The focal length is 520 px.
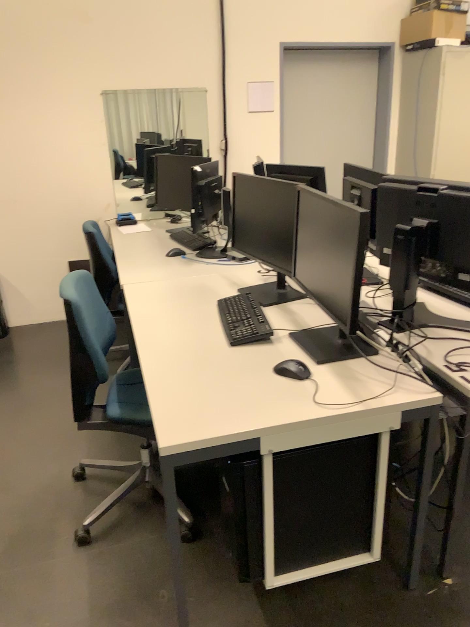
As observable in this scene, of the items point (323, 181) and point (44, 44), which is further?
point (44, 44)

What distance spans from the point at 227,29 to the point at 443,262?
2823mm

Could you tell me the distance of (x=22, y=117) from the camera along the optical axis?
362cm

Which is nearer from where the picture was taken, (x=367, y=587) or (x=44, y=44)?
(x=367, y=587)

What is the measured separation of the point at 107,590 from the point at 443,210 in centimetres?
173

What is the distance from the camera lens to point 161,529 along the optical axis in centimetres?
201

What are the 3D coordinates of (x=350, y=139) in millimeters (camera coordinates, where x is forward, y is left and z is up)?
(4516, -1006, 1447)

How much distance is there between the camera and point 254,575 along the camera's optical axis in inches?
61.9

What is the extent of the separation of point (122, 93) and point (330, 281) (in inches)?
109

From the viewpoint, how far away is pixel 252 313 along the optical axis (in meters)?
2.03

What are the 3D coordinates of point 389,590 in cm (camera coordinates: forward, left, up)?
(172, -51, -94)

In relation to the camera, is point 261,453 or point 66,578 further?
point 66,578

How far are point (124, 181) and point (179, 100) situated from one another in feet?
2.37

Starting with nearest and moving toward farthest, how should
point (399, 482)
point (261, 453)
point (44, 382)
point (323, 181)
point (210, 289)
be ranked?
1. point (261, 453)
2. point (399, 482)
3. point (210, 289)
4. point (323, 181)
5. point (44, 382)

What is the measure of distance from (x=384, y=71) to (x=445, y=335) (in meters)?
3.24

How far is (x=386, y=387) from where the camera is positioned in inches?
59.6

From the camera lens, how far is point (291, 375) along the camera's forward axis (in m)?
1.58

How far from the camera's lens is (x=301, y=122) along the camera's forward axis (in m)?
4.35

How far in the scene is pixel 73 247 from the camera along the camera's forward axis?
4008 millimetres

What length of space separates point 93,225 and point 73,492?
5.88ft

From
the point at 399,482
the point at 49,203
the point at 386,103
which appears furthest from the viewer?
the point at 386,103

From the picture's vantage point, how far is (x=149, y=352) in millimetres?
1816

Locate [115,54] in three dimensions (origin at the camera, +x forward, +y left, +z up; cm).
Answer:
(365, 83, 177)
